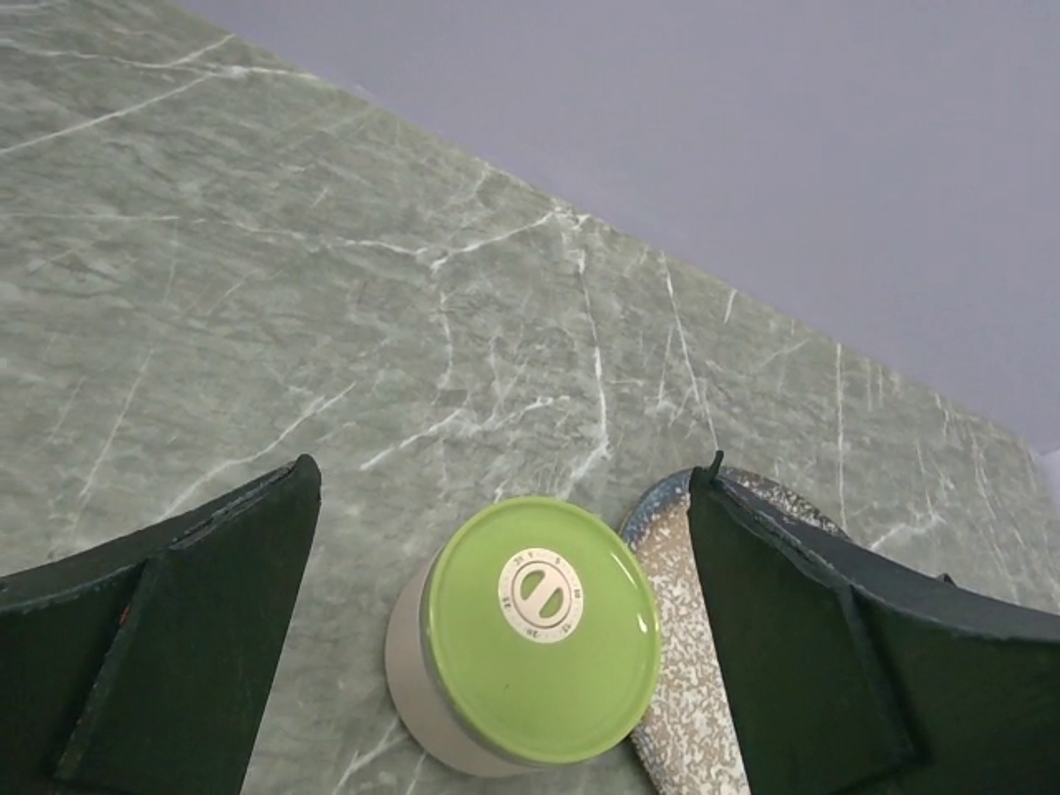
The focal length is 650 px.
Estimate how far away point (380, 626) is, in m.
0.326
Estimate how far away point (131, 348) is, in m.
0.340
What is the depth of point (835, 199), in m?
0.591
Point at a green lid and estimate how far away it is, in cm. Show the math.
Pixel: (542, 620)
Opposite edges: (483, 510), (604, 751)
Size in pixels = √((604 − 483)² + (751 − 510)²) = 270 px
Real size ≈ 11.3 cm
Depth = focal length × real size / size in pixels = 650 × 11.3 / 270 = 27.2 cm
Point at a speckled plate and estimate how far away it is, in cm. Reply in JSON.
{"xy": [686, 744], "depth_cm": 35.9}
